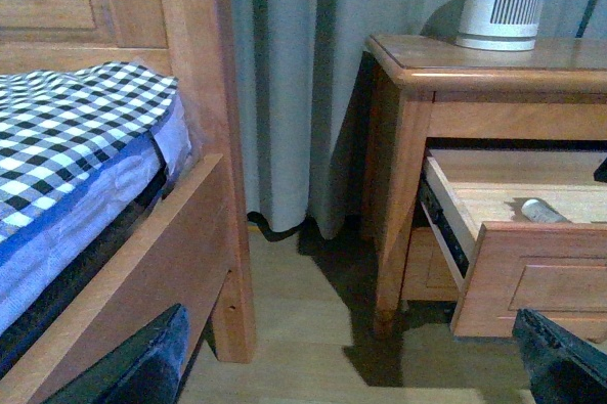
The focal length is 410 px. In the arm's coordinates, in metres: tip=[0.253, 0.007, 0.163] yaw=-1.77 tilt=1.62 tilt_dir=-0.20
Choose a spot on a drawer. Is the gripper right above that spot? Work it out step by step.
Drawer: at (559, 281)
Where the gripper would land: below the image
Gap right in the image ≈ 0.189 m
Gap up in the image ≈ 0.188 m
Image right, in the arm's axes = (cos(yaw), sin(yaw)) = (cos(-1.77), sin(-1.77)) = (-0.198, -0.980)
Image up, in the arm's axes = (-sin(yaw), cos(yaw)) = (0.980, -0.198)
Move = gap right * image right + gap up * image up = 0.189 * (-0.198, -0.980) + 0.188 * (0.980, -0.198) = (0.147, -0.222) m
New position = tip + move = (0.253, 0.007) + (0.147, -0.222) = (0.400, -0.215) m
Distance to move = sqrt(0.147^2 + (-0.222)^2) = 0.266 m
Lined up (within 0.02 m)? 0.266 >= 0.02, so no
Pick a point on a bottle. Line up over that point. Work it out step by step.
Bottle: at (546, 211)
Where the gripper would land: below the image
Gap right in the image ≈ 0.248 m
Gap up in the image ≈ 0.326 m
Image right, in the arm's axes = (cos(yaw), sin(yaw)) = (cos(-1.77), sin(-1.77)) = (-0.198, -0.980)
Image up, in the arm's axes = (-sin(yaw), cos(yaw)) = (0.980, -0.198)
Move = gap right * image right + gap up * image up = 0.248 * (-0.198, -0.980) + 0.326 * (0.980, -0.198) = (0.270, -0.308) m
New position = tip + move = (0.253, 0.007) + (0.270, -0.308) = (0.523, -0.301) m
Distance to move = sqrt(0.270^2 + (-0.308)^2) = 0.410 m
Already lined up (within 0.02 m)? 0.410 >= 0.02, so no
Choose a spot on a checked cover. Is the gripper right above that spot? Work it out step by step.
Checked cover: at (69, 138)
Where the gripper would land: below the image
Gap right in the image ≈ -0.185 m
Gap up in the image ≈ 0.212 m
Image right, in the arm's axes = (cos(yaw), sin(yaw)) = (cos(-1.77), sin(-1.77)) = (-0.198, -0.980)
Image up, in the arm's axes = (-sin(yaw), cos(yaw)) = (0.980, -0.198)
Move = gap right * image right + gap up * image up = -0.185 * (-0.198, -0.980) + 0.212 * (0.980, -0.198) = (0.244, 0.139) m
New position = tip + move = (0.253, 0.007) + (0.244, 0.139) = (0.497, 0.146) m
Distance to move = sqrt(0.244^2 + 0.139^2) = 0.281 m
Lined up (within 0.02 m)? 0.281 >= 0.02, so no
